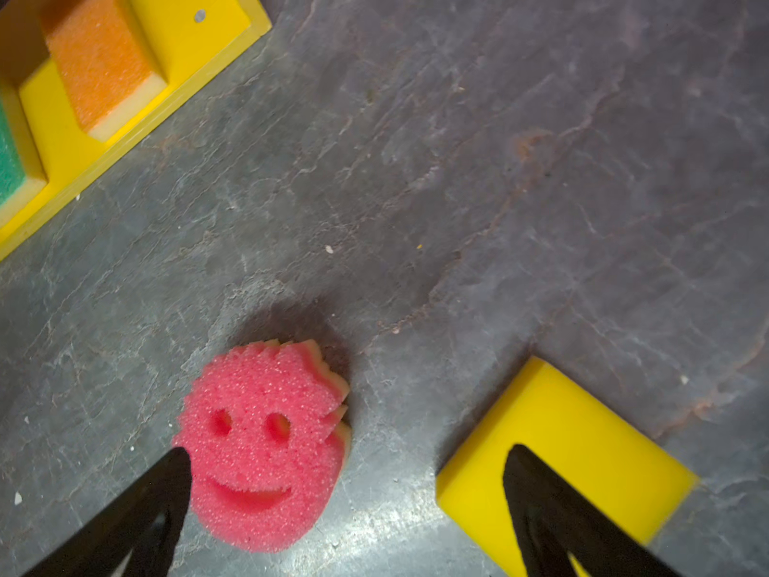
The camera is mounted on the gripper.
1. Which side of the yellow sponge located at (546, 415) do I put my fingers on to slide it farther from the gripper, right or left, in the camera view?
left
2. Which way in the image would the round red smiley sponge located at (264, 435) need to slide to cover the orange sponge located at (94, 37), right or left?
left
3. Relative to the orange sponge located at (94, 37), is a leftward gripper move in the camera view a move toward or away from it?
toward
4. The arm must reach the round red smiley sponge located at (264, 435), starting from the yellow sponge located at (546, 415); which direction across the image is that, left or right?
left
